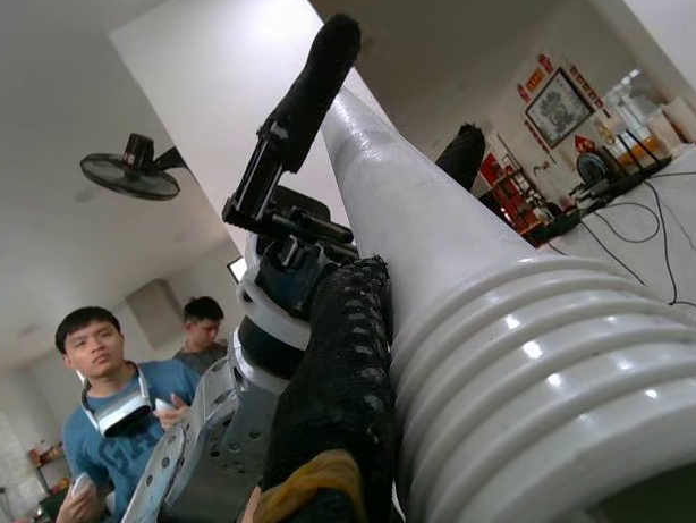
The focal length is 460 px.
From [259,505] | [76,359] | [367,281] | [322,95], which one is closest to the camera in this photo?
[259,505]

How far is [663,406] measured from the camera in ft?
0.20

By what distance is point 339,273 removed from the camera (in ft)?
0.30

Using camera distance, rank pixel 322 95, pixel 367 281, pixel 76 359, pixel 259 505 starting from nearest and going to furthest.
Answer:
1. pixel 259 505
2. pixel 367 281
3. pixel 322 95
4. pixel 76 359

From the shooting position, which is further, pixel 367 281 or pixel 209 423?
pixel 209 423

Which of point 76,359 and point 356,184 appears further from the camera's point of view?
point 76,359

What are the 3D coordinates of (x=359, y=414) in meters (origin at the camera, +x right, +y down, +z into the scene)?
(0.002, 0.022, 0.065)

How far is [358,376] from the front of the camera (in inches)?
2.65

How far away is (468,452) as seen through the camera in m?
0.07

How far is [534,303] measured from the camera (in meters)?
0.07

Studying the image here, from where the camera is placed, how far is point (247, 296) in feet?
0.63

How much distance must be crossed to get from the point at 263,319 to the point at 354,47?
108 mm

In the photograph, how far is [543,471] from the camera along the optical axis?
61mm

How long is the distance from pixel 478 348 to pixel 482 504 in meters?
0.02

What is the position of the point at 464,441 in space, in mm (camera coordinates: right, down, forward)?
(17, 27, 69)

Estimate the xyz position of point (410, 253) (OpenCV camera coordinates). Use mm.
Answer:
(13, -2, 97)

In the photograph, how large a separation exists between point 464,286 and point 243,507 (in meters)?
0.21

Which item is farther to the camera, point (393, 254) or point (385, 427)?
point (393, 254)

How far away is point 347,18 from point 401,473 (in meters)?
0.15

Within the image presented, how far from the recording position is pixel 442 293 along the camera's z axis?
73 mm

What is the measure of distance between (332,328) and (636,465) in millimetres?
45

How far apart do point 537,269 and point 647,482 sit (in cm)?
3.2

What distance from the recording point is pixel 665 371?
6.4cm
